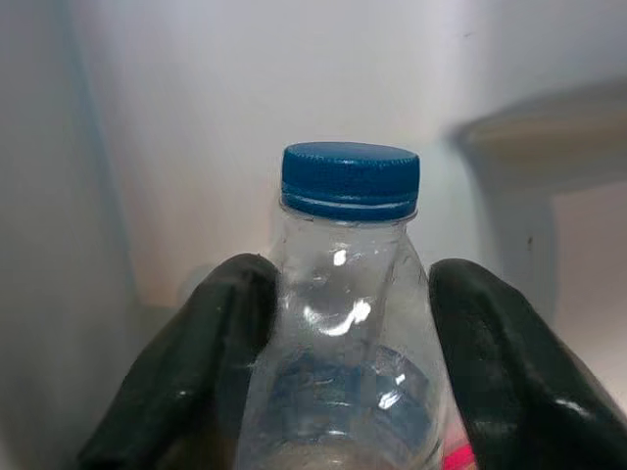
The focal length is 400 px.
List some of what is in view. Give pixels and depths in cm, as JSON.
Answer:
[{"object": "blue cap", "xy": [350, 178], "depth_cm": 8.1}]

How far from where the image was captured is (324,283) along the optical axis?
0.096 m

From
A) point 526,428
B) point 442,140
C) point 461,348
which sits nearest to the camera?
point 526,428

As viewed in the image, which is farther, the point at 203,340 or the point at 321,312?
the point at 321,312

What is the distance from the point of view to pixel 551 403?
0.182 ft

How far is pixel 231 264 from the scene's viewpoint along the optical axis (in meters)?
0.087

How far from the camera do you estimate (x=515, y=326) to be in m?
0.066

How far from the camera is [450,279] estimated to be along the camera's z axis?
8.5cm

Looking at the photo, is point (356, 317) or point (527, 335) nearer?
point (527, 335)

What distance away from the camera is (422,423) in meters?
0.109

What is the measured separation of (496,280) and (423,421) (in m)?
0.051

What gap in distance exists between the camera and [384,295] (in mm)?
100

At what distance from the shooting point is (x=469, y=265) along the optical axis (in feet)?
0.282

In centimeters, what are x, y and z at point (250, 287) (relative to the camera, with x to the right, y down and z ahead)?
(-1.3, 1.1, 8.1)

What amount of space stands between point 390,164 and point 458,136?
56 millimetres

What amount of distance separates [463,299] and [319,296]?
0.111ft

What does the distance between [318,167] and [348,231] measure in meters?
0.016

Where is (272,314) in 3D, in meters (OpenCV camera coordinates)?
(-0.011, 0.019, 0.096)
